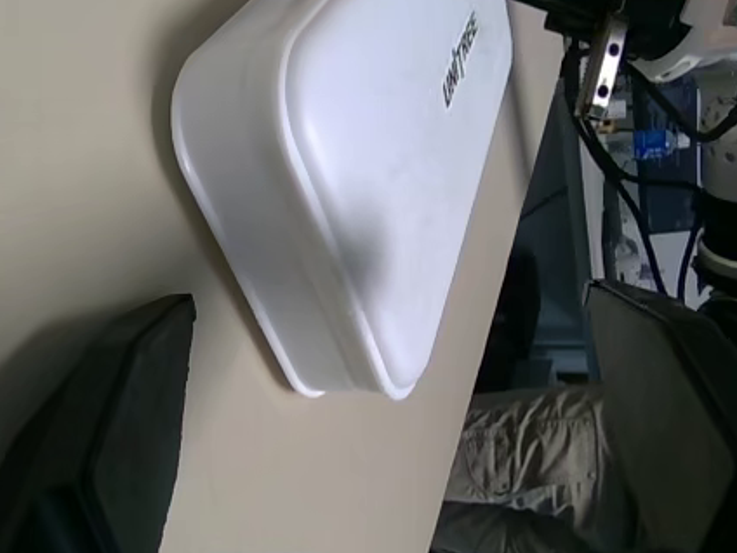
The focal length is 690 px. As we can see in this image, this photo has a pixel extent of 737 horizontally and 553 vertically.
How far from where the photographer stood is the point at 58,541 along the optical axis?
0.07 metres

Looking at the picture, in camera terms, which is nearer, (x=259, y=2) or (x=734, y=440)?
(x=734, y=440)

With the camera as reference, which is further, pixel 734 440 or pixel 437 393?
pixel 437 393

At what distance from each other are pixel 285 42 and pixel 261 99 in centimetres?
1.1

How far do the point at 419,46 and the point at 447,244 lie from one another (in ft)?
0.17

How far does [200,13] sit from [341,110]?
0.04 m

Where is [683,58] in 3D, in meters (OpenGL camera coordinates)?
(0.151, 0.105, -0.337)

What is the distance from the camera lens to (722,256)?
0.45 m

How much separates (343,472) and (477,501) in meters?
0.78

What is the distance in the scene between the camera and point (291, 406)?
174mm

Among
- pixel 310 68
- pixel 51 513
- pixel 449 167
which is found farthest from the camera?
pixel 449 167

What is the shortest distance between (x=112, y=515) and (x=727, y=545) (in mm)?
73

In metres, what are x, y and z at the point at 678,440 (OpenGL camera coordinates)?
(0.041, -0.022, -0.093)

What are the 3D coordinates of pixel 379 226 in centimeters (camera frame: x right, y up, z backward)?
(0.2, 1.1, -14.9)

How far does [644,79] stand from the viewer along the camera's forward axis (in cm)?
36.0

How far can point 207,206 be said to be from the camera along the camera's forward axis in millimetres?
134

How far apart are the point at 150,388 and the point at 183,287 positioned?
0.127 ft

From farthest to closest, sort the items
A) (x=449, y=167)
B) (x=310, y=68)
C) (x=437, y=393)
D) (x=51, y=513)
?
(x=437, y=393) → (x=449, y=167) → (x=310, y=68) → (x=51, y=513)

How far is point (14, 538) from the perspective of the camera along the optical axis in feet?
0.22

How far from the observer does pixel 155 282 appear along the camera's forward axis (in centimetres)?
12.8

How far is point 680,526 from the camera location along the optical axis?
0.300 ft

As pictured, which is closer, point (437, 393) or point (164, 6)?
point (164, 6)

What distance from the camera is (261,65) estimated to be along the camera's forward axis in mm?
118
